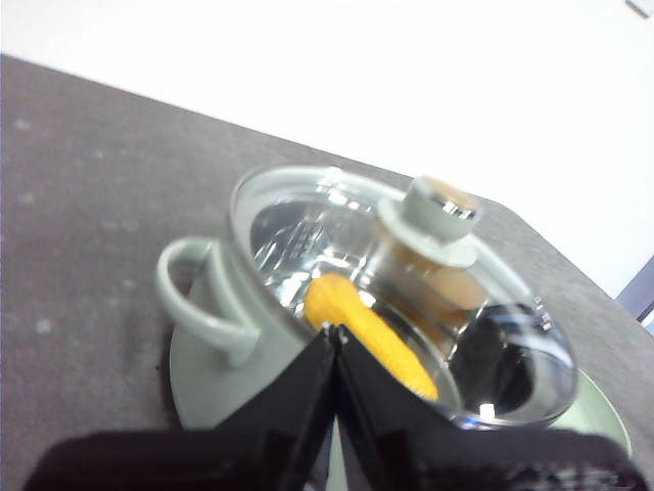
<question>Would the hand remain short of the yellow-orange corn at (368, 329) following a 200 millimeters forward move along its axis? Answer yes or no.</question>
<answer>No</answer>
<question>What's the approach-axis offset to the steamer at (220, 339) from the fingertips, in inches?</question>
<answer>2.8</answer>
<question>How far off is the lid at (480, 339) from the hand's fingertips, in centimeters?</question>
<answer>26.2</answer>
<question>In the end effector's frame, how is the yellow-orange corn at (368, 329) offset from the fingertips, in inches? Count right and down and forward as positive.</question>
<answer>(0.9, 3.8, 6.6)</answer>
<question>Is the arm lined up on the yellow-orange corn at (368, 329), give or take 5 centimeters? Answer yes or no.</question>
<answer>No</answer>
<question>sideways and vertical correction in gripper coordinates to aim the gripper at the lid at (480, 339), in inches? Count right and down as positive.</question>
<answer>(4.5, 4.9)</answer>
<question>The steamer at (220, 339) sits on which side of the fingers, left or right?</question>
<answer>left</answer>
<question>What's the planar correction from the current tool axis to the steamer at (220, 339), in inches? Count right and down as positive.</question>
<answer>(-2.1, 1.7)</answer>
